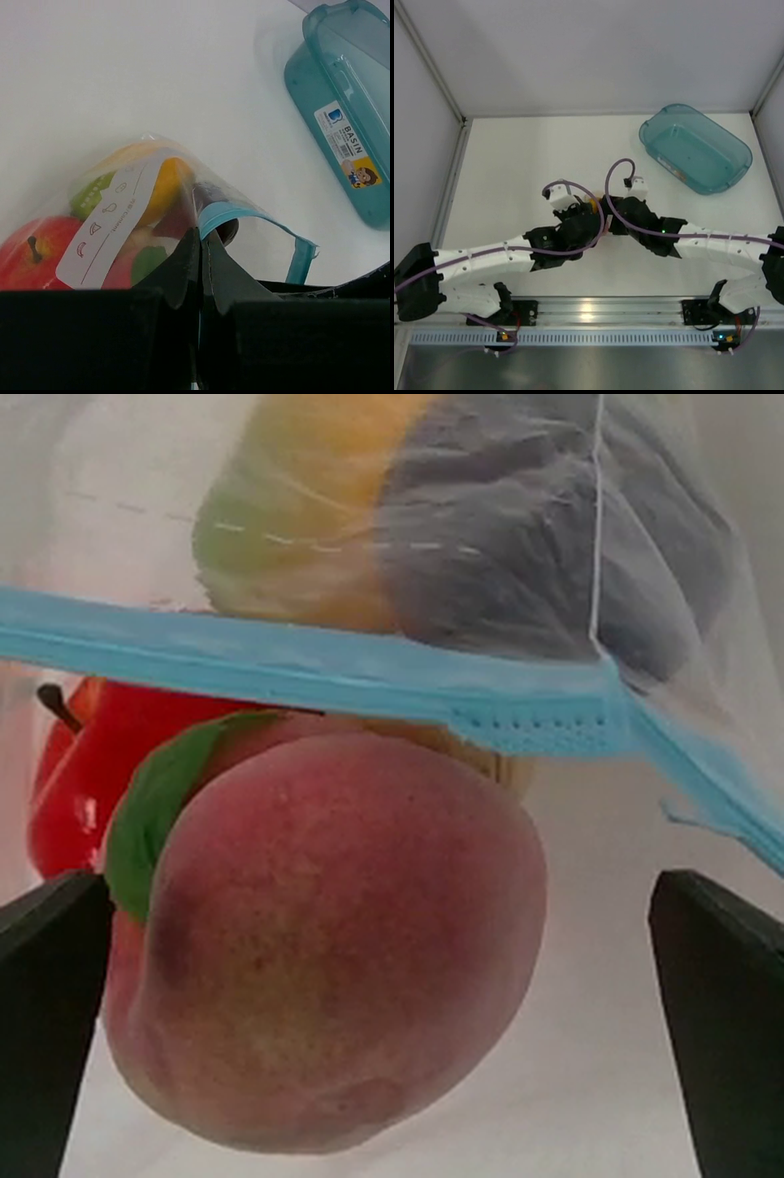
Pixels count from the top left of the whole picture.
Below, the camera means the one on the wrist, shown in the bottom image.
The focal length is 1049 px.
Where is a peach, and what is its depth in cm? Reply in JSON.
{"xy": [326, 955], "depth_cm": 13.0}
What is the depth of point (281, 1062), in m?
0.13
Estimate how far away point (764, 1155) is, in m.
0.11
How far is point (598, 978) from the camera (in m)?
0.24
